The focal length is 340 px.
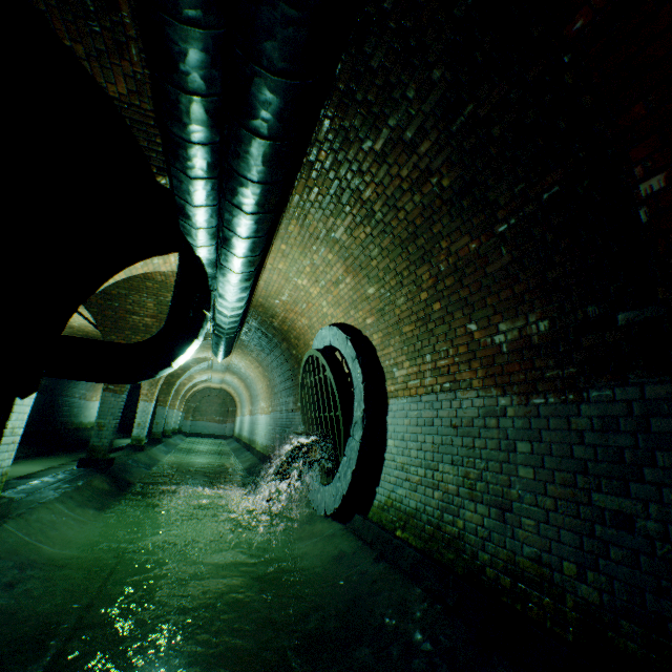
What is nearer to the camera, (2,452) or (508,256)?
(508,256)

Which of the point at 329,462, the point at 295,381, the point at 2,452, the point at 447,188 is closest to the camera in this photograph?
the point at 447,188

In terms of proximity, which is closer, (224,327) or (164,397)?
(224,327)

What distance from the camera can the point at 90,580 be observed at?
3.53 metres

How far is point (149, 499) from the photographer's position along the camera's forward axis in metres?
7.10

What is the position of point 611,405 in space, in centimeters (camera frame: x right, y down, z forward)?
(174, 44, 212)

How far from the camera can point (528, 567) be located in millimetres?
2459

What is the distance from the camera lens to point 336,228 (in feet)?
15.5

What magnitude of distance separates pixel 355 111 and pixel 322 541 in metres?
5.41

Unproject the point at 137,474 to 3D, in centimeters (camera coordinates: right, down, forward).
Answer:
(-545, 378, 920)

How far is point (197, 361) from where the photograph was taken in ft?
57.6

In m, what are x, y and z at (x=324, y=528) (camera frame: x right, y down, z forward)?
(-0.17, 3.02, 5.27)

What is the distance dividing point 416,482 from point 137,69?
502cm

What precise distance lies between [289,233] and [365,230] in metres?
1.52

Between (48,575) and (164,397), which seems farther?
(164,397)

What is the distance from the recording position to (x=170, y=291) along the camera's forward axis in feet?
26.9

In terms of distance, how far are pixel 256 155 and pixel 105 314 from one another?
7804mm

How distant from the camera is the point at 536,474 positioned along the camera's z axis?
8.28 ft

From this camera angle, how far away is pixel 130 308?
8453mm

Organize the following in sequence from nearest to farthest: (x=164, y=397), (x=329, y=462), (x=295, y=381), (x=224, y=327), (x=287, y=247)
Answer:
(x=287, y=247) → (x=329, y=462) → (x=224, y=327) → (x=295, y=381) → (x=164, y=397)

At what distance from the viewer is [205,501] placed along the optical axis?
7.93 m

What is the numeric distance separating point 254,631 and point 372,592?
1.18m

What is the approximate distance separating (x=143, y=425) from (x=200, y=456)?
524 cm
